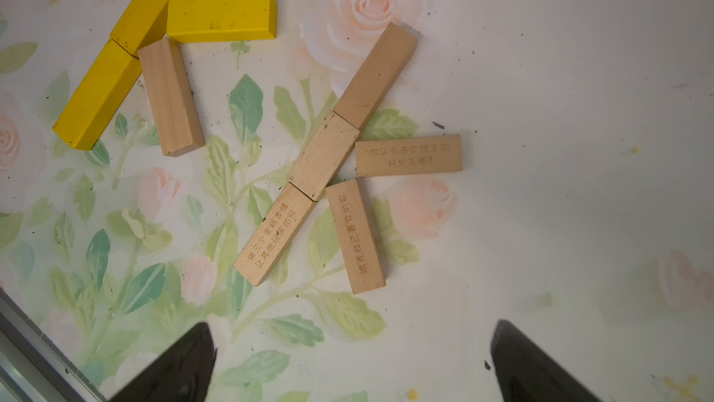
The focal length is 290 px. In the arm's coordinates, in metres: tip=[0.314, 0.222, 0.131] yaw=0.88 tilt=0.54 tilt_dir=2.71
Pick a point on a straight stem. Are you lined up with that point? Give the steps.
Straight stem: pixel (326, 154)
Where the gripper would land: (376, 253)
Offset right in the image: about -0.038 m
Offset up in the image: about 0.067 m
Image right, in the arm's axes = (cos(yaw), sin(yaw)) = (cos(0.88), sin(0.88)) = (0.637, 0.771)
Image up, in the arm's axes = (-sin(yaw), cos(yaw)) = (-0.771, 0.637)
Move = offset right * image right + offset up * image up = -0.038 * (0.637, 0.771) + 0.067 * (-0.771, 0.637) = (-0.076, 0.013) m
New position = tip + move = (0.314, 0.222) + (-0.076, 0.013) = (0.238, 0.235) m
Distance to move = sqrt((-0.076)^2 + 0.013^2) = 0.077 m
Lined up (within 0.02 m)? 0.077 >= 0.02, so no
